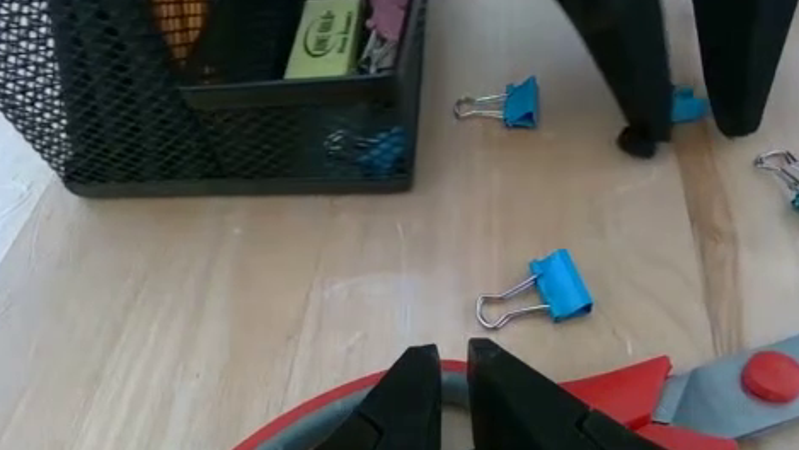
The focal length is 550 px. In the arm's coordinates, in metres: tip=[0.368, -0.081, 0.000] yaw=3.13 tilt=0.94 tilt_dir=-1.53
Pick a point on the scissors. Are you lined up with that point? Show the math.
Scissors: at (735, 382)
Spot straight below the gripper: (448, 390)
Offset right in the image ≈ 0.059 m
Offset up in the image ≈ -0.003 m
Image right, in the arm's axes = (cos(yaw), sin(yaw)) = (cos(3.13), sin(3.13)) = (-1.000, 0.012)
Image up, in the arm's axes = (-sin(yaw), cos(yaw)) = (-0.012, -1.000)
Move = offset right × image right + offset up × image up = 0.059 × (-1.000, 0.012) + (-0.003) × (-0.012, -1.000) = (-0.059, 0.004) m
Target = tip + move = (0.368, -0.081) + (-0.059, 0.004) = (0.309, -0.077) m
Distance to move = √((-0.059)² + 0.004²) = 0.059 m
Lined up (within 0.02 m)? 0.059 ≥ 0.02, so no
